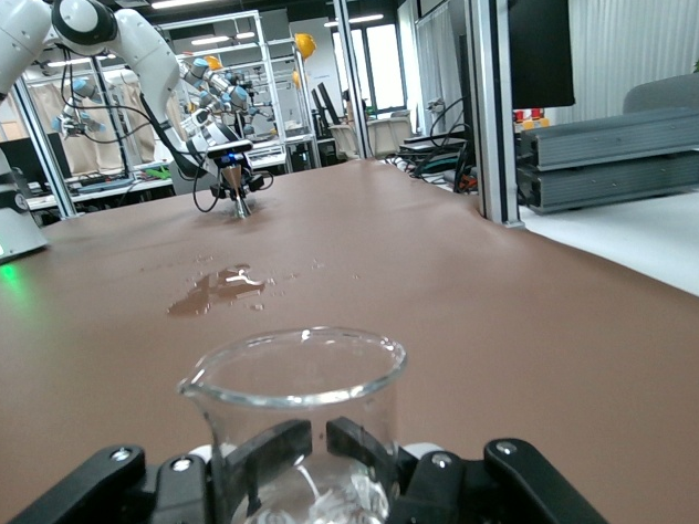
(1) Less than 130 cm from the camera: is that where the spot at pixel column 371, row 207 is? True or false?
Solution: True
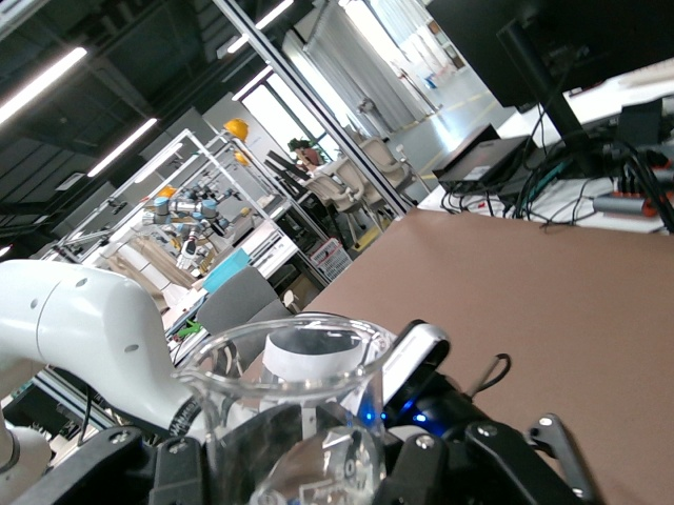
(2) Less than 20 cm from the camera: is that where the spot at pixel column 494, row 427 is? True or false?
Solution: True
